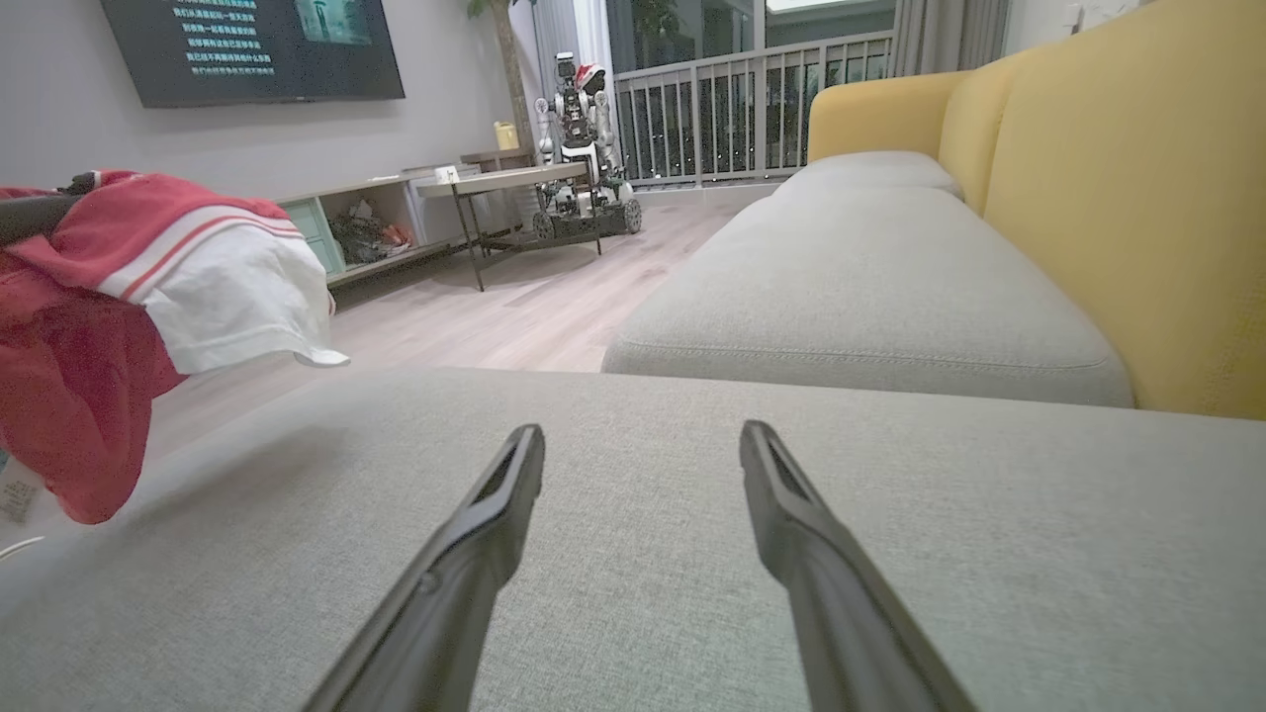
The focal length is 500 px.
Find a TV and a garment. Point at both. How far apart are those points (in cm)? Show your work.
TV: pixel (213, 50), depth: about 179.2 cm
Garment: pixel (186, 253), depth: about 27.3 cm
Difference across the image: about 172.7 cm
Depth difference = 179.2 - 27.3 = 151.9 cm
Straight-line distance = sqrt(difference across the image^2 + depth difference^2) = sqrt(172.7^2 + 151.9^2) = 230.0 cm
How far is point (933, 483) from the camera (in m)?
0.248
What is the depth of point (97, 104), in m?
1.548
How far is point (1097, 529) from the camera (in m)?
0.207
